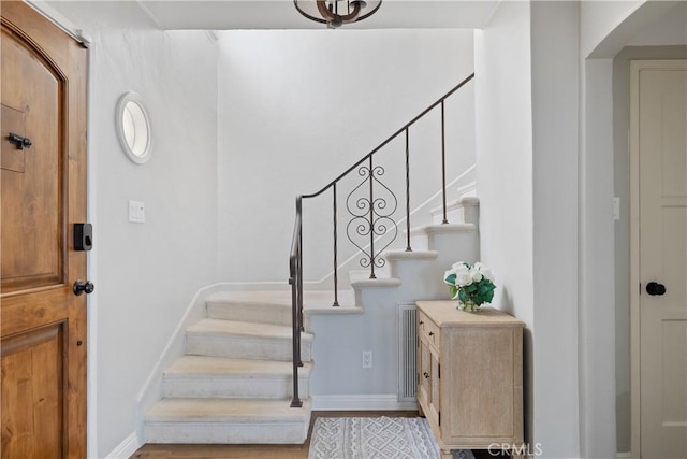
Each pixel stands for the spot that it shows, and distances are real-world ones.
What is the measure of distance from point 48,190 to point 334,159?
2.71 m

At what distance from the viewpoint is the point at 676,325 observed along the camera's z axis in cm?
222

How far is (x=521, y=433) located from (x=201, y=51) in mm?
3689

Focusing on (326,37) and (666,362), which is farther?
(326,37)

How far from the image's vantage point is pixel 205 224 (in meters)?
3.79

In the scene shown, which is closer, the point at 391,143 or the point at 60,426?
the point at 60,426

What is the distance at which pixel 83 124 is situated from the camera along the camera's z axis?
6.38 ft

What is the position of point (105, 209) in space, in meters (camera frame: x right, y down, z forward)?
(-1.19, -0.10, 2.12)

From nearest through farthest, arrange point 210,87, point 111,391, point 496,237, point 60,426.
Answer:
point 60,426 < point 111,391 < point 496,237 < point 210,87

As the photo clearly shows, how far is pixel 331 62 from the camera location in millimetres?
4184

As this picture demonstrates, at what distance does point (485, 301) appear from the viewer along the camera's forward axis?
2.29 m

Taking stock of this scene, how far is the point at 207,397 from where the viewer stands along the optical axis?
2754mm

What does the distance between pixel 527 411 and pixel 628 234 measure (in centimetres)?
106

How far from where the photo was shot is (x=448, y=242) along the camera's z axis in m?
2.95

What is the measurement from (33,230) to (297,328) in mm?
1576

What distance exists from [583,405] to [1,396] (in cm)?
242

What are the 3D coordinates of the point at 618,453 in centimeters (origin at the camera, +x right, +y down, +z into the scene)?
(145, 118, 223)

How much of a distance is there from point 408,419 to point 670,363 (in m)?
1.52

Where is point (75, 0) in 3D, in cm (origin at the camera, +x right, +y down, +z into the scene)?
(-120, -103, 190)

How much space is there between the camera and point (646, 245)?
2.22 m

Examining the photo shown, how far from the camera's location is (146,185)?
259cm

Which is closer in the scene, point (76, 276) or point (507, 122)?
point (76, 276)

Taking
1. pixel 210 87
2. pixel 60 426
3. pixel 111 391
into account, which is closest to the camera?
pixel 60 426
